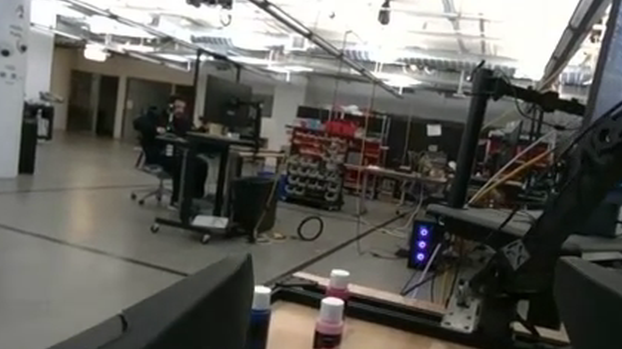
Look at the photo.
pixel x=111, y=39 distance to camera (m) ... 5.18
range pixel x=325, y=93 to pixel x=379, y=15 (m) ... 0.93
pixel x=325, y=93 depth estimate (m) ... 4.84
d_depth(pixel x=379, y=15, pixel x=471, y=345) (m) ... 3.83
distance from camera to pixel x=27, y=271 (m) ... 2.65
